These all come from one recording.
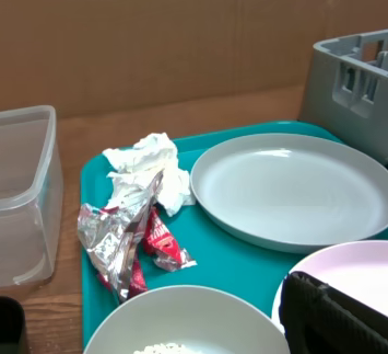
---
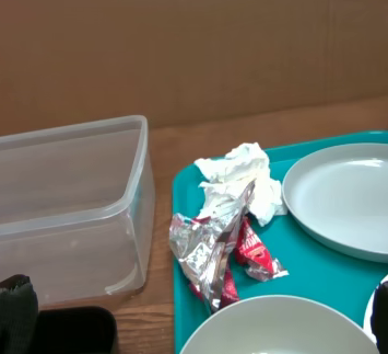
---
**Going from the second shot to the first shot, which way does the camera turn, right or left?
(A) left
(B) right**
B

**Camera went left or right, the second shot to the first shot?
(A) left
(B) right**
B

